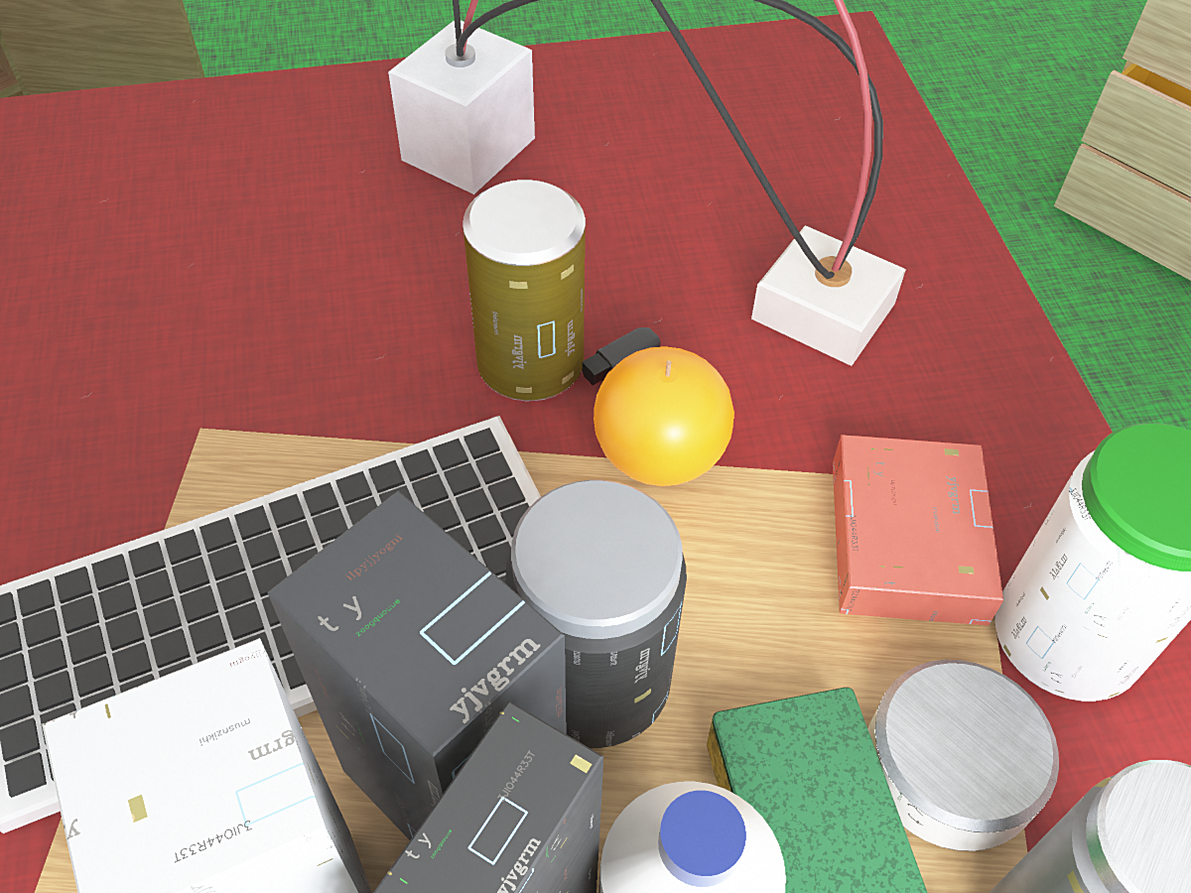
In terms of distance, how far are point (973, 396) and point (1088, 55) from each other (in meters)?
2.07

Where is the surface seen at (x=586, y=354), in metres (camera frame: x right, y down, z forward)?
(-0.006, -0.058, 0.729)

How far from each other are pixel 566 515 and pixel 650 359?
15.7cm

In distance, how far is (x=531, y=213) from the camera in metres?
0.63

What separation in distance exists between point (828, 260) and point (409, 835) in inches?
16.53

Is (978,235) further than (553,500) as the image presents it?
Yes

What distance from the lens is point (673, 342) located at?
0.74 metres

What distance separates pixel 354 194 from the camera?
0.81 meters

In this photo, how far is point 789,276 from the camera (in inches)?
28.50

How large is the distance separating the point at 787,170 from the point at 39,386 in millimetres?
519

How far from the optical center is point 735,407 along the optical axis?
706 mm

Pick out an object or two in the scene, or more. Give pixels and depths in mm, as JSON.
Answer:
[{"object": "plug", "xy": [617, 352], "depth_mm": 710}, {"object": "can", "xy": [964, 754], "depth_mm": 539}]

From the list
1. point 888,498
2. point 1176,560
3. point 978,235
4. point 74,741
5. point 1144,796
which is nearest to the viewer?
point 74,741

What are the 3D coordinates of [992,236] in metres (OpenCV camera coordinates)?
(0.273, -0.144, 0.799)

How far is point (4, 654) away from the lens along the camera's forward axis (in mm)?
583

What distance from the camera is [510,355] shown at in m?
0.67

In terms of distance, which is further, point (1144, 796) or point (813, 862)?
point (813, 862)

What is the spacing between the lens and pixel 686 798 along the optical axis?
1.352ft
